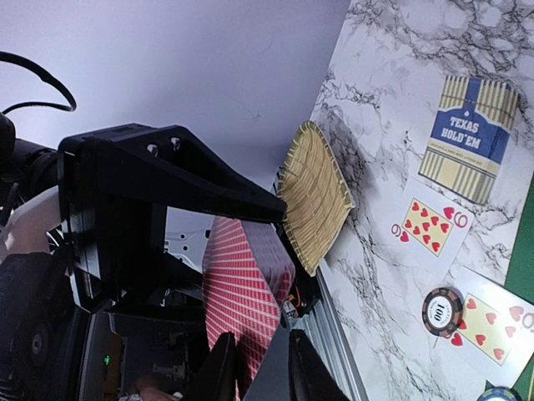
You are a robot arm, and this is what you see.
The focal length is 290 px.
Question: The card at (430, 225) left of the gripper? Reply YES or NO.
Answer: NO

Question: Find the distance between the card at (430, 225) and the camera.
Answer: roughly 22.1 cm

